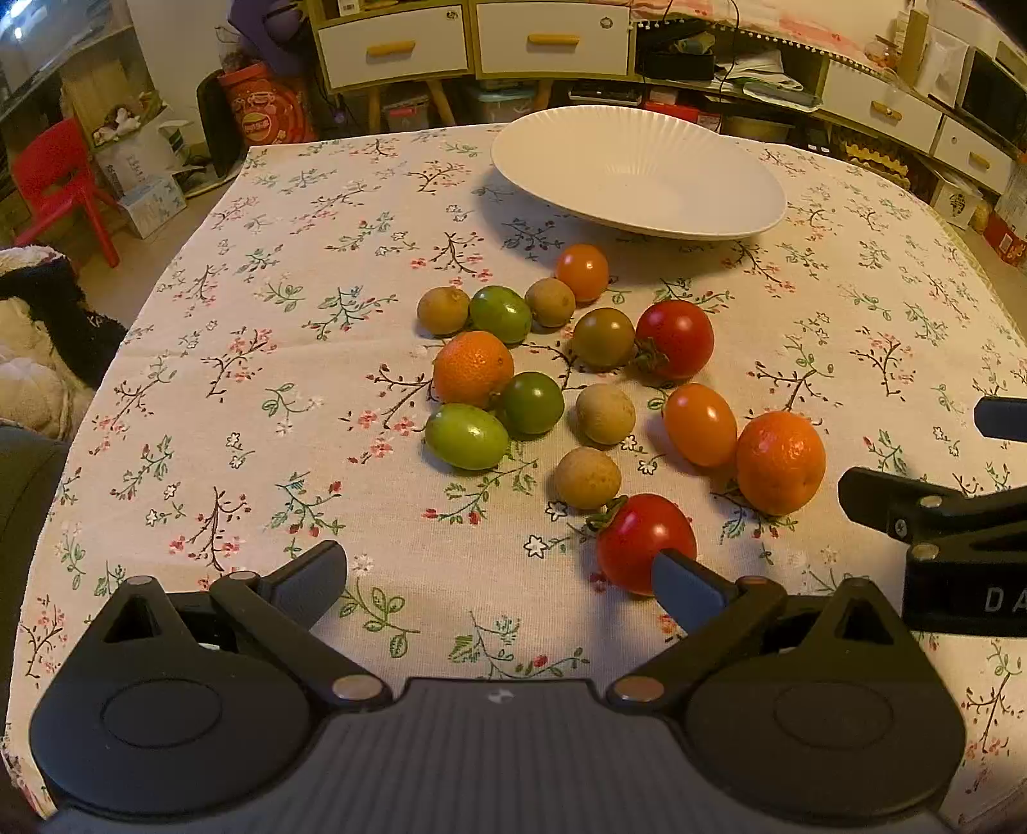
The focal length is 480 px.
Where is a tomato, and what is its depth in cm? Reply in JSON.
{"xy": [647, 525], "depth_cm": 15.8}
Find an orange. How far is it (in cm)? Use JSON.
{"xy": [782, 459], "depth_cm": 16.4}
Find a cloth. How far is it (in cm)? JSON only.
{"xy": [262, 407], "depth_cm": 23.5}
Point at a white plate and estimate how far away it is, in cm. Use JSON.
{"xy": [629, 169], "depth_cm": 32.6}
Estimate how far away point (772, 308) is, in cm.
24.7
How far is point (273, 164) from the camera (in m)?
0.399
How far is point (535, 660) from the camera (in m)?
0.162
